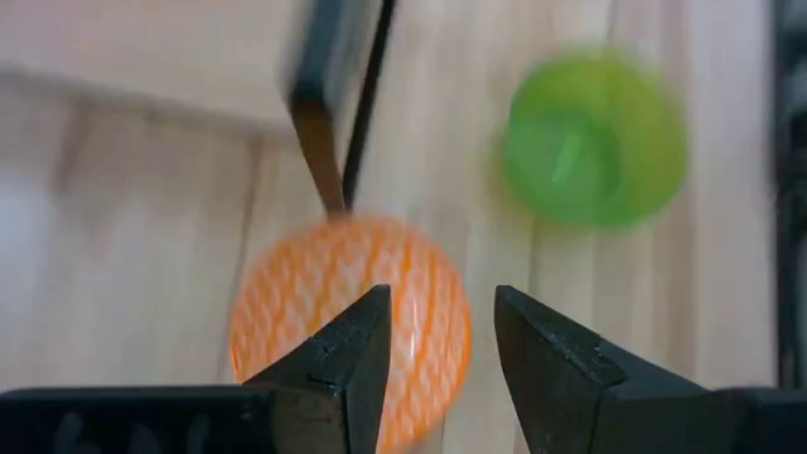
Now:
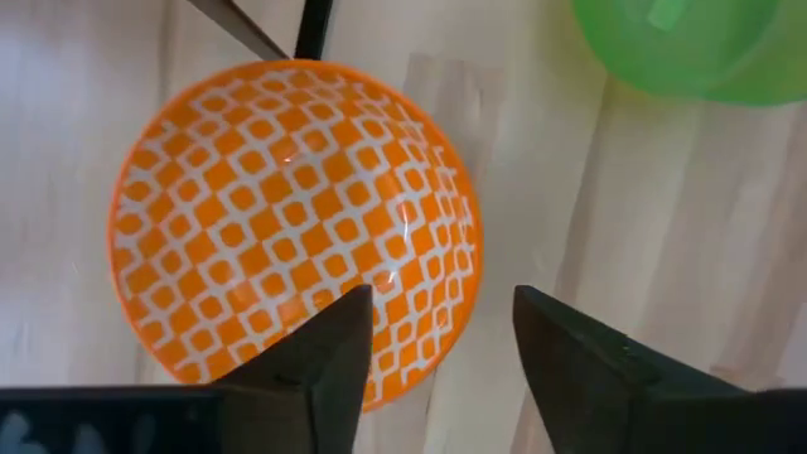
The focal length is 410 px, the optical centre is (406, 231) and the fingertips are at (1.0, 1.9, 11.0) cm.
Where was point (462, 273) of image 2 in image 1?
[461, 339]
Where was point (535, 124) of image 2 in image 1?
[492, 249]
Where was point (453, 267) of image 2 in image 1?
[454, 337]
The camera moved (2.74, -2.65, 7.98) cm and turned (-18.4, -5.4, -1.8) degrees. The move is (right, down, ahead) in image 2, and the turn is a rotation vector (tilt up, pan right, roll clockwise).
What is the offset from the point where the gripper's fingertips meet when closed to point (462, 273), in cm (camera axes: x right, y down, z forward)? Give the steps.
Same point in image 1: (461, 339)
Lens distortion: small
Without the rotation = (461, 339) rotated by (18.4, 5.4, 1.8) degrees = (498, 208)
Disparity in y = 208 - 273 = -65 px
Pixels from centre = 208 - 231 = -23 px
Depth = (focal length × move down - pixels from centre × move ahead) / disparity = (410 × (-2.65) - (-23) × 7.98) / (-65) = (-1086.5 - (-183.54)) / (-65) = -902.96 / (-65) = 13.9 cm
Right of the camera = (x - centre x) × depth / focal length = (462 - 406) × 13.9 / 410 = 1.9 cm
Down from the camera = (y - centre y) × depth / focal length = (273 - 231) × 13.9 / 410 = 1.4 cm
From the fingertips = (right, down, depth) - fingertips = (1.9, 1.4, 13.9) - (1.0, 1.9, 11.0) = (0.9, -0.5, 2.9) cm
If I closed now, would that point be between the fingertips? no
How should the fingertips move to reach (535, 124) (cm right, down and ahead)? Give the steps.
Same point in image 1: (492, 249)
Lens distortion: small
Without the rotation = (492, 249) rotated by (18.4, 5.4, 1.8) degrees = (539, 117)
Disparity in y = 117 - 124 = -7 px, too small to triangulate
Depth ≈ 18.3 cm
Right of the camera = (x - centre x) × depth / focal length = (535 - 406) × 18.3 / 410 = 5.8 cm
Down from the camera = (y - centre y) × depth / focal length = (124 - 231) × 18.3 / 410 = -4.8 cm
From the fingertips = (right, down, depth) - fingertips = (5.8, -4.8, 18.3) - (1.0, 1.9, 11.0) = (4.8, -6.7, 7.3) cm
If I closed now, would that point be between the fingertips? no
